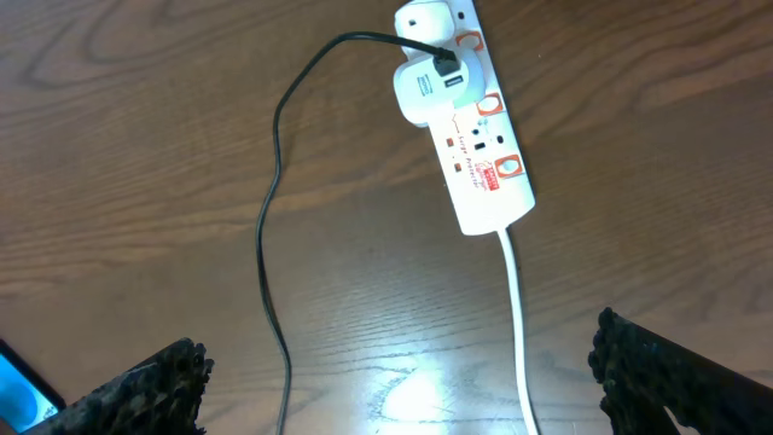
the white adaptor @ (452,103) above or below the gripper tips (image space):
Above.
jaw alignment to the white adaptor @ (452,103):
Right by 5.1 centimetres; up by 2.5 centimetres.
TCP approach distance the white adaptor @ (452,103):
23.6 centimetres.
